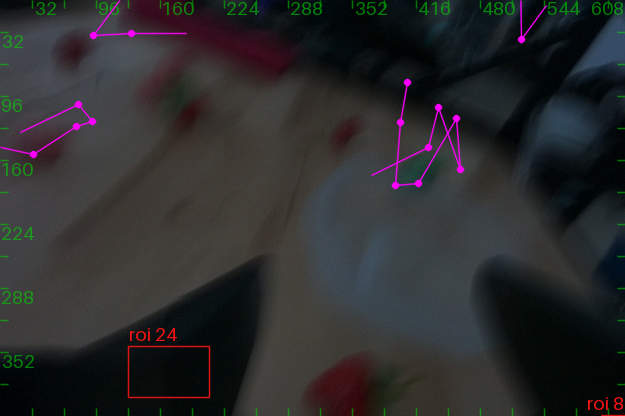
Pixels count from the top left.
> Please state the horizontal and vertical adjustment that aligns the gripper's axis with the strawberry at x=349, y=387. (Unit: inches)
left: 0.2 in and down: 4.3 in
